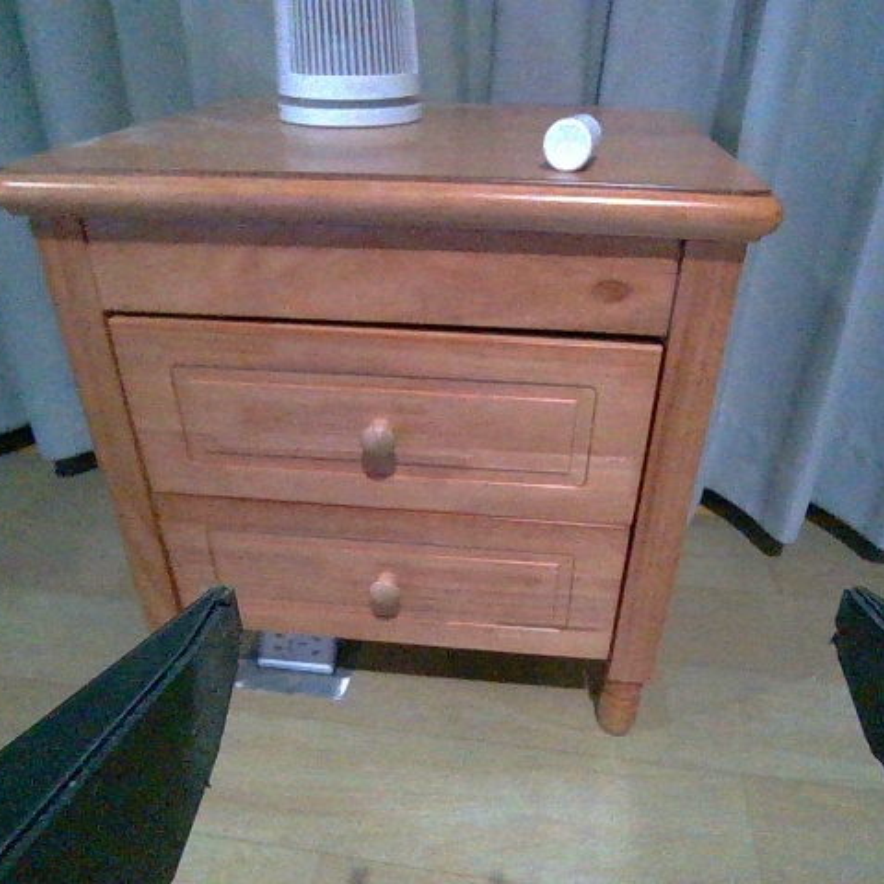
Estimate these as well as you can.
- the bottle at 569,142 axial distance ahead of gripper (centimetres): 39.7
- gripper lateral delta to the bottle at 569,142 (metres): right 0.048
